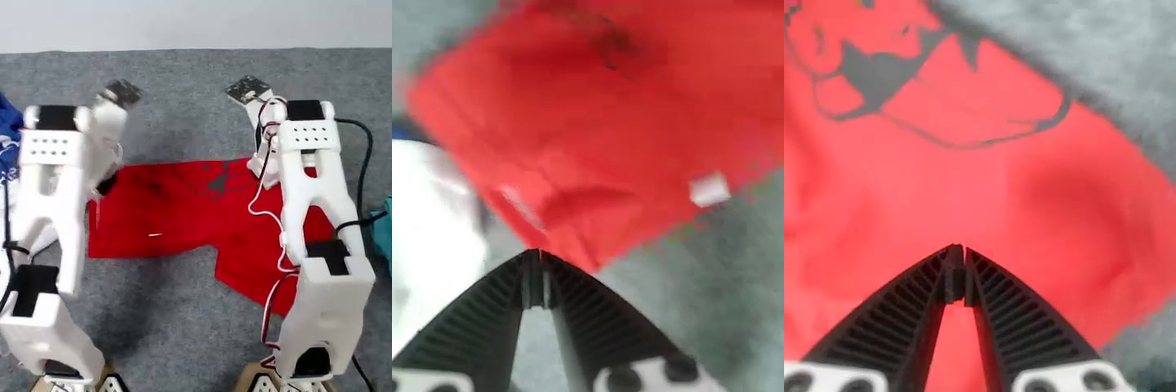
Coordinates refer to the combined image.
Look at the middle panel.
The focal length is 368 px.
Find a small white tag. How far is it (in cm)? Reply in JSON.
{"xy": [708, 190], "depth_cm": 18.9}
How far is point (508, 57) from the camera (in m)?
0.172
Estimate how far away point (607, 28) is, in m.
0.173
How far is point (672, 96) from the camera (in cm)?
18.1
